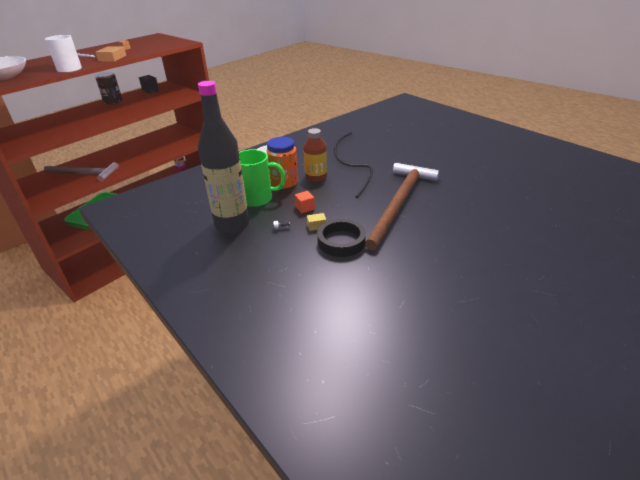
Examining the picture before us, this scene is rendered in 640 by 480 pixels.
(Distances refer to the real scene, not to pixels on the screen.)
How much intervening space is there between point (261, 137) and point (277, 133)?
120 millimetres

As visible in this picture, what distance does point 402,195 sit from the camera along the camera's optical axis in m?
0.979

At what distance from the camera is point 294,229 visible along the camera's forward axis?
0.926m

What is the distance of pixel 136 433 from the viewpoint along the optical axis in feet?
4.159

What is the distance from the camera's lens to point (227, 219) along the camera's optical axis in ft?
2.956

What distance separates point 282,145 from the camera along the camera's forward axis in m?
1.005

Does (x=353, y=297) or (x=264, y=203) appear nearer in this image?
(x=353, y=297)

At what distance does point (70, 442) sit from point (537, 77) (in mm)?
4047

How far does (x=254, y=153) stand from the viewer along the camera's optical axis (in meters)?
1.006

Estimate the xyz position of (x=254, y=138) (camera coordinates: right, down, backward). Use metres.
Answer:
(-0.443, -0.686, -2.937)

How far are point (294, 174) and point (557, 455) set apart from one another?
29.77 inches

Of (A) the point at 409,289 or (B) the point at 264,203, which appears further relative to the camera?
(B) the point at 264,203

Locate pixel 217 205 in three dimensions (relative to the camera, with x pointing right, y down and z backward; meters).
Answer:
(-0.208, -0.070, -0.883)

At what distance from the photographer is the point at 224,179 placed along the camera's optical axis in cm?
84.6

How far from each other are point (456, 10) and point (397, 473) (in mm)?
4238

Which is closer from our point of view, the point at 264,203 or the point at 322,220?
the point at 322,220

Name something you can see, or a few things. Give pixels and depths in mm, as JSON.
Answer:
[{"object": "mug", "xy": [258, 177], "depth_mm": 964}, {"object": "bottle", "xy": [315, 156], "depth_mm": 1049}]

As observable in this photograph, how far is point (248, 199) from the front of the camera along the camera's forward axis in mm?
993
